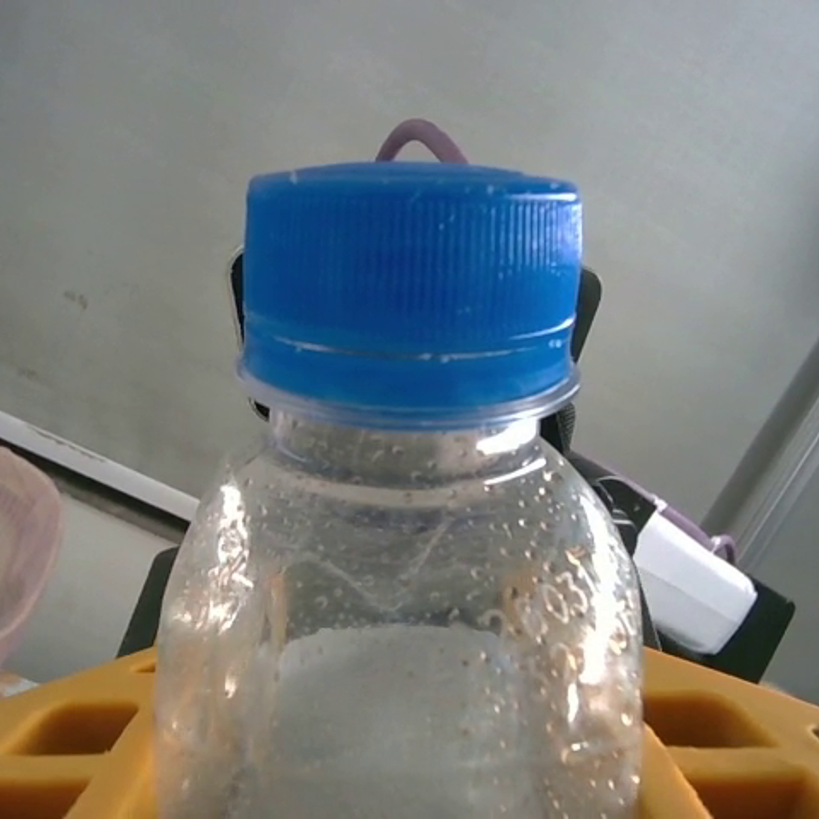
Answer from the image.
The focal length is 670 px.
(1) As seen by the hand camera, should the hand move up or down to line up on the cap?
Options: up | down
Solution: up
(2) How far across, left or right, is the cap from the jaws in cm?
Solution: 0.2 cm right
